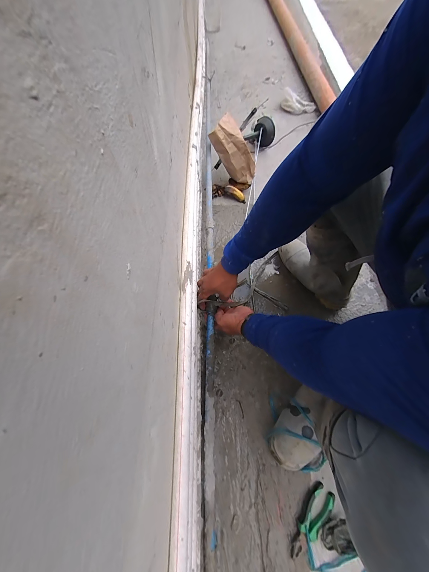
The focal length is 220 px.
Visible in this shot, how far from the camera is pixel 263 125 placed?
40.49 inches

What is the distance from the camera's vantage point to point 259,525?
20.51 inches

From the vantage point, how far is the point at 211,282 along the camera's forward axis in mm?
561

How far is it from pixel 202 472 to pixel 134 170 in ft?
2.229

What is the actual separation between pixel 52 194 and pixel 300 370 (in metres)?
0.353

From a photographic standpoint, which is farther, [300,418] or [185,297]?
[300,418]

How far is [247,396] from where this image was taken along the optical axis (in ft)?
2.074

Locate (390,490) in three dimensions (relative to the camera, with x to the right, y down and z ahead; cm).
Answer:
(15.5, 18.0, 19.5)

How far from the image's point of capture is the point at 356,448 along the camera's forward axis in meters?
0.253

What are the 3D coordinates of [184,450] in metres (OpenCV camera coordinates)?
(-0.049, 0.269, 0.363)

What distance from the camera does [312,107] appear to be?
121.2 cm

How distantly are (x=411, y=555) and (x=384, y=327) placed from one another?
0.545 feet

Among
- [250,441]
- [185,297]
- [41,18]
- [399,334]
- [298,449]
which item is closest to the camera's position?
[41,18]

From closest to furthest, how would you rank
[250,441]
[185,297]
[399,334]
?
[399,334] → [185,297] → [250,441]

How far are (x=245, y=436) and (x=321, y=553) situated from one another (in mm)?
273

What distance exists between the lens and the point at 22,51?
7.8cm

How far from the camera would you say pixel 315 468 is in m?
0.555

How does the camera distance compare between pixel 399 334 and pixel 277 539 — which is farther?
pixel 277 539

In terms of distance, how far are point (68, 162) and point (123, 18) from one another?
165mm

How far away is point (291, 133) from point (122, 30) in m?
1.244

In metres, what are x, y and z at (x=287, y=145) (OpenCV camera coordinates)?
(0.372, -0.718, 1.133)

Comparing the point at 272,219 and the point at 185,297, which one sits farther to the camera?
the point at 185,297

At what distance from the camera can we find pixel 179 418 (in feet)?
1.246
